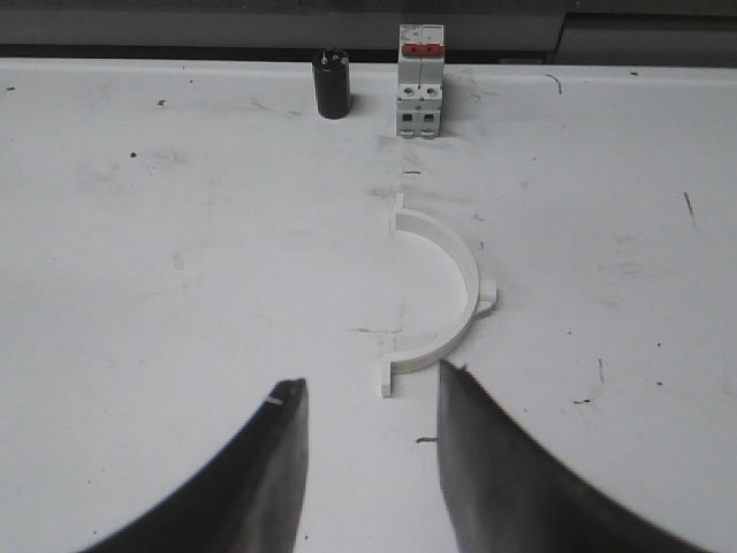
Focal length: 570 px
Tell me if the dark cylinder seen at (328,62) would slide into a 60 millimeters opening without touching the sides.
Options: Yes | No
Yes
